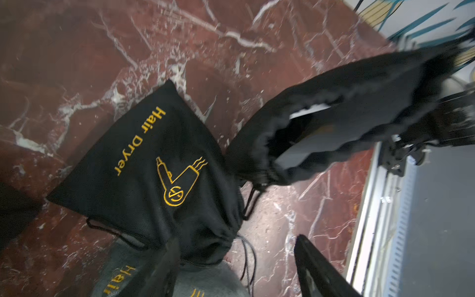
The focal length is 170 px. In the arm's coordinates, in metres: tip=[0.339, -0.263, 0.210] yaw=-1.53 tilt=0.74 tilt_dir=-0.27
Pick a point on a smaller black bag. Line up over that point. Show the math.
Smaller black bag: pixel (154, 166)
Going straight down, the gripper lands at: (212, 214)
Offset right in the image ≈ -0.071 m
Offset up in the image ≈ 0.052 m
Image right, in the arm's axes = (cos(yaw), sin(yaw)) = (cos(-1.53), sin(-1.53)) = (0.041, -0.999)
Image up, in the arm's axes = (-sin(yaw), cos(yaw)) = (0.999, 0.041)
Move = offset right × image right + offset up × image up = -0.071 × (0.041, -0.999) + 0.052 × (0.999, 0.041) = (0.049, 0.073) m
Goal = tip + move = (0.339, -0.263) + (0.049, 0.073) = (0.388, -0.190) m
Distance to move = √(0.049² + 0.073²) = 0.088 m
Lined up before moving (within 0.02 m)? 0.088 ≥ 0.02, so no
